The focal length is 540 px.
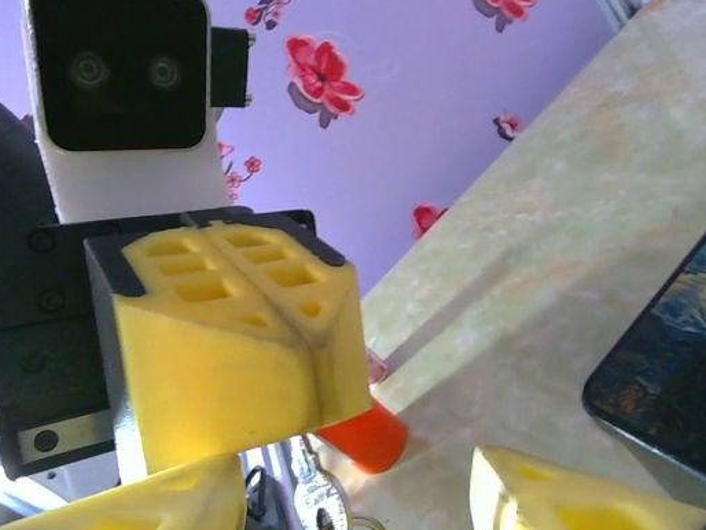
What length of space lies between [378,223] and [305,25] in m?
0.272

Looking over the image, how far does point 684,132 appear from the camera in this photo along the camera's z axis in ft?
1.490

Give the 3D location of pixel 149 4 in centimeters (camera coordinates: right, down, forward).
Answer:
(-5.1, -6.5, 13.1)

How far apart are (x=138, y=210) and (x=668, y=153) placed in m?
0.454

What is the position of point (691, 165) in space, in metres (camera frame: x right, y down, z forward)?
(0.267, -0.079, 0.420)

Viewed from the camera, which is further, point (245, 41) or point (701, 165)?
point (701, 165)

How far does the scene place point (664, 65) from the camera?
1.811ft

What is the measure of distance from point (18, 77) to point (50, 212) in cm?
51.7

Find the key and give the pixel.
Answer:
[320, 485]

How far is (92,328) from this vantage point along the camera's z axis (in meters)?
0.140

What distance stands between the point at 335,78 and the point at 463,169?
220 millimetres

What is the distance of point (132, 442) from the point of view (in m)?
0.101

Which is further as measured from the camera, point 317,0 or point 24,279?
point 317,0

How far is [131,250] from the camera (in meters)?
0.115

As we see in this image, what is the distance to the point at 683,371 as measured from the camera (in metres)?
0.212

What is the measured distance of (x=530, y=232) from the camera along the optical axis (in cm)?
51.8

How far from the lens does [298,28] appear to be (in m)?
0.666

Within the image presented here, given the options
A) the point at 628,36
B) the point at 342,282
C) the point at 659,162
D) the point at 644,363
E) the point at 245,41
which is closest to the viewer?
the point at 342,282
